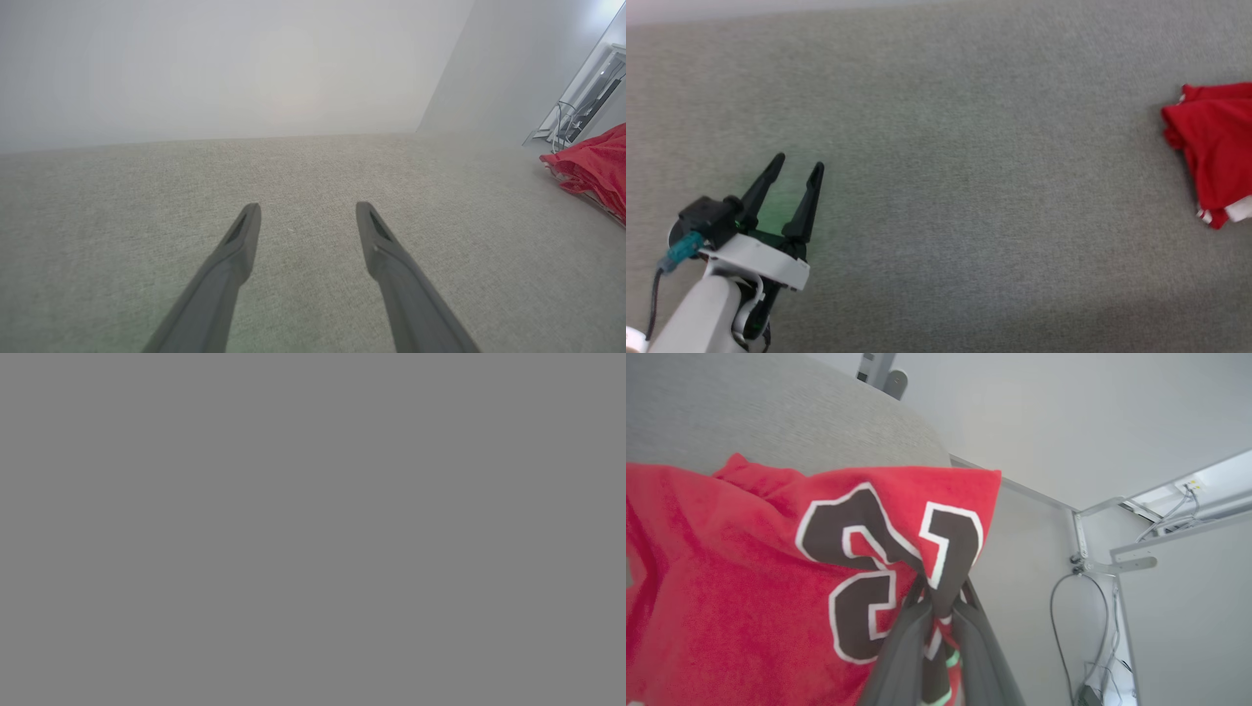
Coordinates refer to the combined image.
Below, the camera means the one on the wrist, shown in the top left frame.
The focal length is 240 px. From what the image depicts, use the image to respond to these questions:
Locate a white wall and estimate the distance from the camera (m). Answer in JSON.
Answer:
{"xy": [220, 69], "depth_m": 0.380}

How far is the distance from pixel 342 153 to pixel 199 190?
0.15 m

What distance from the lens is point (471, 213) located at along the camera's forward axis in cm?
21.5

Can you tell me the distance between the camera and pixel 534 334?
0.457ft

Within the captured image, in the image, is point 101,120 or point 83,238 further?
point 101,120

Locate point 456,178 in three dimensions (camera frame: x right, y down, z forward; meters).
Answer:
(0.161, 0.011, 0.259)

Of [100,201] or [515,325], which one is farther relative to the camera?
[100,201]

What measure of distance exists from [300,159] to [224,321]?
0.20m

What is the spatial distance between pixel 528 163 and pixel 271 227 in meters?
0.36

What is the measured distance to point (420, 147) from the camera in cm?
30.9

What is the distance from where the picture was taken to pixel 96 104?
1.083 ft

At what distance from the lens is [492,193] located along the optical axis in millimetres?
244

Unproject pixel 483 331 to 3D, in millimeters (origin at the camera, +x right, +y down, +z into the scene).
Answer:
(104, 97, 138)

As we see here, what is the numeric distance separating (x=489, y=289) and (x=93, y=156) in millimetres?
368

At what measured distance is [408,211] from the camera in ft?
0.68

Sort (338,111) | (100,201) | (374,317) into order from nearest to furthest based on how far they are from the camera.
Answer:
(374,317), (100,201), (338,111)

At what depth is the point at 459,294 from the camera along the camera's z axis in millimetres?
153

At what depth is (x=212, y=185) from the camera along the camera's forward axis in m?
0.22
